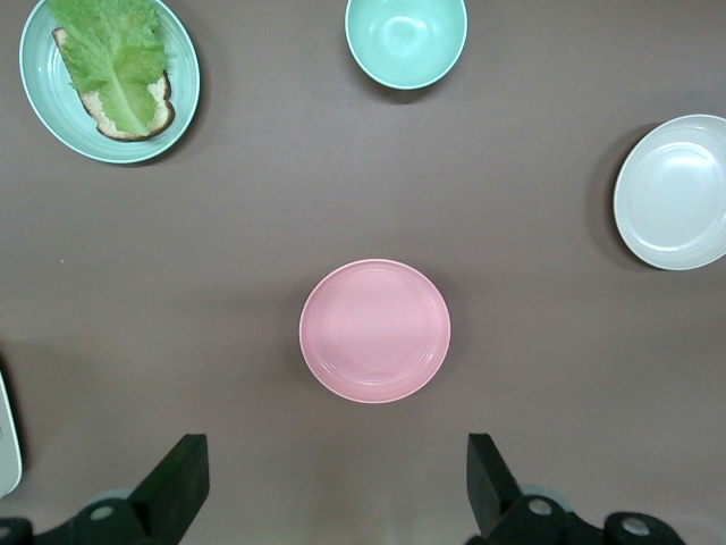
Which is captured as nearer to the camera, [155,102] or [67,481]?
[155,102]

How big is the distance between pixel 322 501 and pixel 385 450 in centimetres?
12.3

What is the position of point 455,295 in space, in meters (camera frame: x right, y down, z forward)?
(0.120, 0.025, 0.594)

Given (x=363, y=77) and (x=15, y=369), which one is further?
(x=15, y=369)

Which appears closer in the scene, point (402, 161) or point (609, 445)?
point (402, 161)

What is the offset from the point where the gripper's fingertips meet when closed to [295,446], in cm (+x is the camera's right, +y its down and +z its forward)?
(-9.1, 18.0, 46.3)

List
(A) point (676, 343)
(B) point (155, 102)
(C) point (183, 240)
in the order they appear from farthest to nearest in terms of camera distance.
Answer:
(A) point (676, 343)
(C) point (183, 240)
(B) point (155, 102)

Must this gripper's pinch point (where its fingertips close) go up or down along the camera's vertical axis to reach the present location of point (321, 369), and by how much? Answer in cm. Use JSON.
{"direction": "down", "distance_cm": 6.1}

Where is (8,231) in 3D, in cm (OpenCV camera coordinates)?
(-45.6, -5.9, 55.5)

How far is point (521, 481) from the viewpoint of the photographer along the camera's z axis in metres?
0.65

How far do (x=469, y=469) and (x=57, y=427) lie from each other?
673mm

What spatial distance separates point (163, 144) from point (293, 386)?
0.35m

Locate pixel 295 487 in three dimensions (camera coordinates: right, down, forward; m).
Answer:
(-0.104, 0.307, 0.640)

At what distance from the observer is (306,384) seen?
0.61 m

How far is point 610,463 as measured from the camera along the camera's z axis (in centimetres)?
65.0

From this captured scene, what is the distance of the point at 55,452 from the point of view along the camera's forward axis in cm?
61.5

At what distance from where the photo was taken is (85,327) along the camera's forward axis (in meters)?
0.58

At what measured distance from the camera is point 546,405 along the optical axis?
2.063 ft

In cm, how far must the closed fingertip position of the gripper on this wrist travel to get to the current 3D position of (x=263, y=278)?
43.8

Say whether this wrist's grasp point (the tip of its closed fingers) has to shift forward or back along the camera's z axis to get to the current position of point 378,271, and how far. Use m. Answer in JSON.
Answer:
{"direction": "forward", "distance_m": 0.413}

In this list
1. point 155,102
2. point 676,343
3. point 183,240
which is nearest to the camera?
point 155,102

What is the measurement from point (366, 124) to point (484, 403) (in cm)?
41.4

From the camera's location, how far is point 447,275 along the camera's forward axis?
588mm

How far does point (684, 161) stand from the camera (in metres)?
0.56

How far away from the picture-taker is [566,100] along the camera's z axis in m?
0.55

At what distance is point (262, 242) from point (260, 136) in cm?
13.2

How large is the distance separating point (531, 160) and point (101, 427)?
687 mm
